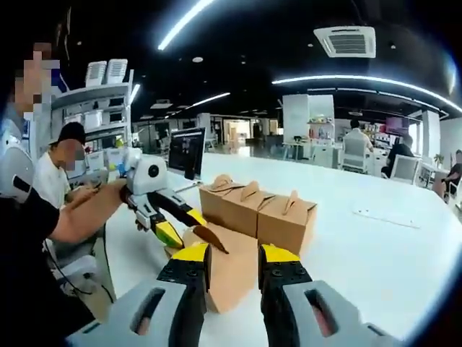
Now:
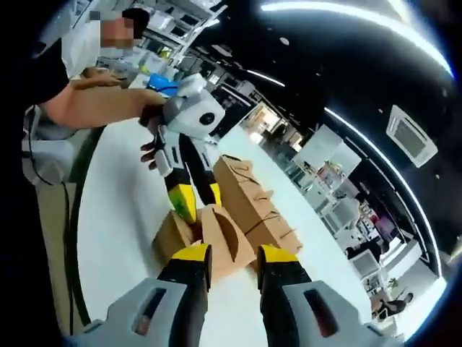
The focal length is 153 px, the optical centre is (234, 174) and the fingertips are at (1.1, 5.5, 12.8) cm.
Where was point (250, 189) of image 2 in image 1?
[234, 196]
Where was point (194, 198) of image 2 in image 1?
[173, 228]
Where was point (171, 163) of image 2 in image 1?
[146, 215]
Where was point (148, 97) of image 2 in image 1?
[114, 185]
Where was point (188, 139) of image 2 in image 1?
[155, 194]
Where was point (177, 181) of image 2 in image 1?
[155, 223]
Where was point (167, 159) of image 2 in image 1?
[143, 214]
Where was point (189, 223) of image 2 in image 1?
[179, 247]
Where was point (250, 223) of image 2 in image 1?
[252, 222]
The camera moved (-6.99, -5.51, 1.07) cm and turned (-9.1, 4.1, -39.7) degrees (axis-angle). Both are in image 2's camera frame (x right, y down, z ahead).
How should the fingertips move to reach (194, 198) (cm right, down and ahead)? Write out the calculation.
Same point in image 1: (173, 228)
Lens distortion: small
Corrected for the turn = (173, 228) rotated by (9.1, -4.1, 39.7) degrees = (149, 150)
Parallax in y = 150 - 198 = -48 px
Pixels from centre = 150 - 174 = -24 px
Depth = (focal length * move down - pixels from centre * move ahead) / parallax = (153 * (-5.51) - (-24) * 1.07) / (-48) = (-843.03 - (-25.68)) / (-48) = -817.35 / (-48) = 17.0 cm
Right of the camera ~ -4.6 cm
Down from the camera ~ 2.7 cm
From the fingertips = (right, down, depth) - fingertips = (-4.6, 2.7, 17.0) - (1.1, 5.5, 12.8) = (-5.7, -2.8, 4.2) cm
If I closed now, would that point be between the fingertips? no
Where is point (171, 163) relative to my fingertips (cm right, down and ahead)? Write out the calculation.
Same point in image 1: (146, 215)
Lens distortion: too large to triangulate
Depth ~ 17.2 cm
Right of the camera ~ -7.6 cm
Down from the camera ~ -1.3 cm
From the fingertips = (right, down, depth) - fingertips = (-7.6, -1.3, 17.2) - (1.1, 5.5, 12.8) = (-8.7, -6.8, 4.4) cm
If I closed now, would that point be between the fingertips? no
